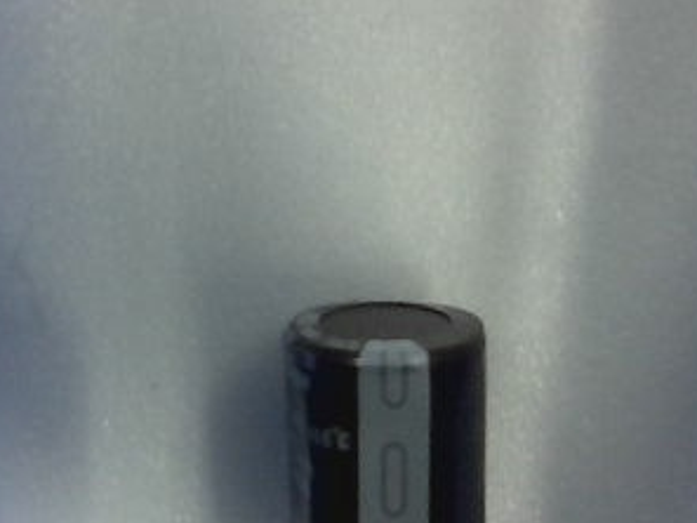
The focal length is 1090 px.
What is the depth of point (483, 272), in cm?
19.2
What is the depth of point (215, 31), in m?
0.186
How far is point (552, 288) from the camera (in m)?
0.192
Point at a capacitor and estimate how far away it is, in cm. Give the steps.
Position in the image: (384, 375)
Edge pixels: (290, 495), (483, 495)
Size in pixels = 483 - 290 = 193 px
Actual size ≈ 3.0 cm
Distance = focal length × actual size / size in pixels = 1090 × 3.0 / 193 = 16.9 cm
